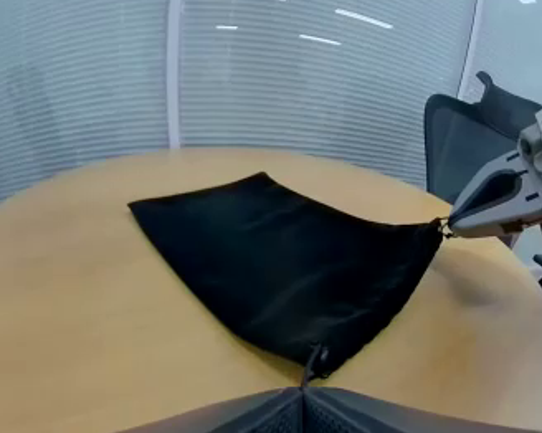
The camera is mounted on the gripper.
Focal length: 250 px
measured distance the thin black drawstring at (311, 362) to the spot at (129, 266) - 17.8 cm
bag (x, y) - (291, 276)
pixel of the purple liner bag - Not visible
